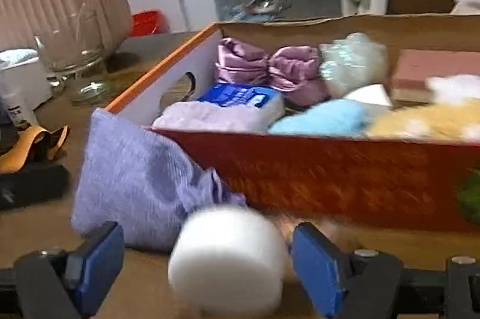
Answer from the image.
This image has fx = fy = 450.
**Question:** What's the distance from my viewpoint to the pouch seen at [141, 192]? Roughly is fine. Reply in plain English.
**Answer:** Its depth is about 11 inches.

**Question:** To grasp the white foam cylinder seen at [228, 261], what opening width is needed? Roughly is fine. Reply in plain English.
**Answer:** I'd estimate 2 inches.

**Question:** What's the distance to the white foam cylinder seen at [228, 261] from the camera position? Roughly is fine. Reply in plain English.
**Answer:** 8 inches or so.

